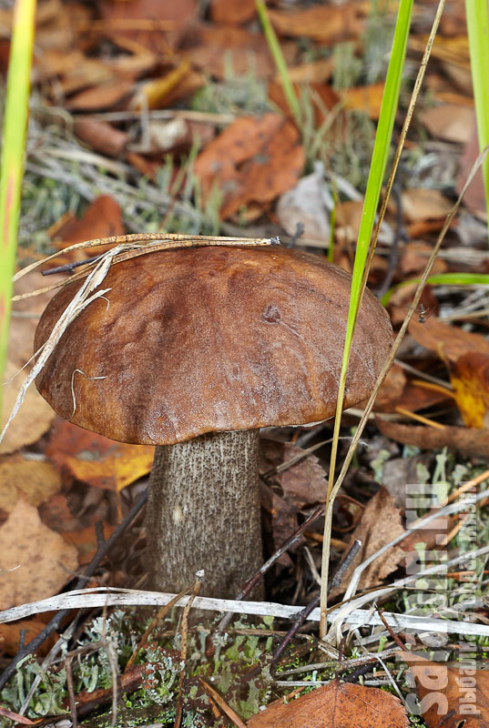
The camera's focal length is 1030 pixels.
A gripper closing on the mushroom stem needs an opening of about 2.7 centimeters.
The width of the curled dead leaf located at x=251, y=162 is 3.3 centimeters.
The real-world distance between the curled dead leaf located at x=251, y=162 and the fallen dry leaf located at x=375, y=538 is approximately 18.3 centimeters.
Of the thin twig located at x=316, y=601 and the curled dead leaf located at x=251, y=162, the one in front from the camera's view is the thin twig.
